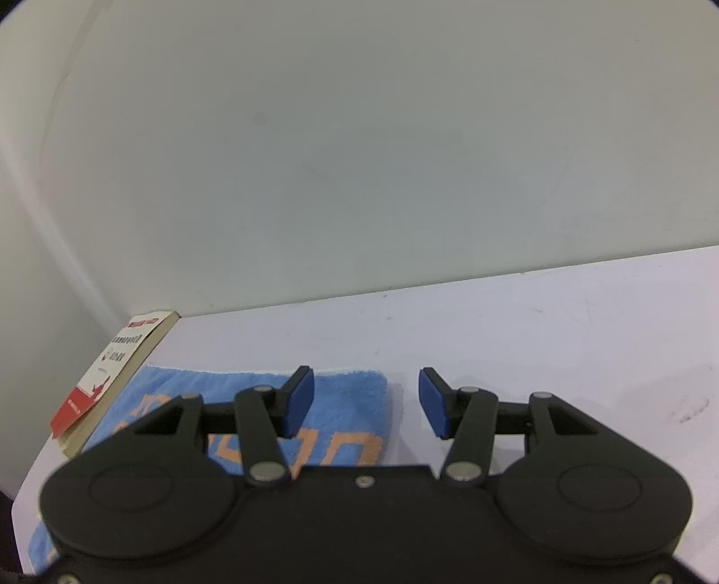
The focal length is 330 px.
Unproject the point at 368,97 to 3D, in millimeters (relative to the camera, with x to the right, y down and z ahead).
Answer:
(2, -142, 197)

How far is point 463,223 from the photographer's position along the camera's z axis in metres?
0.24

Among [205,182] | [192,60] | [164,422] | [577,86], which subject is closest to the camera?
[164,422]

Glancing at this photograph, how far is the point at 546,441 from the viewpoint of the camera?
0.06 meters

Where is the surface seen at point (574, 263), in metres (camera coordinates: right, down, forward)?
(0.170, -0.034, 0.232)

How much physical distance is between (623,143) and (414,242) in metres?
0.18

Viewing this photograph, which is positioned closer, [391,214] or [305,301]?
[391,214]

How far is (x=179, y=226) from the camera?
330mm

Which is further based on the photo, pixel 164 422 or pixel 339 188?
pixel 339 188

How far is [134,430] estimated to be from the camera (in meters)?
0.06

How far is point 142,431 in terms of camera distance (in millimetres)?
66

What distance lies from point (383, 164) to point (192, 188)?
201 millimetres

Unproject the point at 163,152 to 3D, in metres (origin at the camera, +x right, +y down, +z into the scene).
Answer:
(-0.211, -0.159, 0.272)

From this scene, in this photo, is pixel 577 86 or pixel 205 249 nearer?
pixel 577 86

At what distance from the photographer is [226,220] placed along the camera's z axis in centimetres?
30.2

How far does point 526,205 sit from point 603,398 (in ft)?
0.47

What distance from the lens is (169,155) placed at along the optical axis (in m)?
0.27

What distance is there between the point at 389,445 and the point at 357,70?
0.24m

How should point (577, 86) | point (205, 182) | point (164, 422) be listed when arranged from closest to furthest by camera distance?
point (164, 422) < point (577, 86) < point (205, 182)

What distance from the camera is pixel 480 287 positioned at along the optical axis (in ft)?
0.84

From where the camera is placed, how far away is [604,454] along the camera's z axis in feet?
0.17

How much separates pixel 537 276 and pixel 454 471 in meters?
0.23

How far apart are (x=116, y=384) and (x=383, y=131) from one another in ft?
1.46
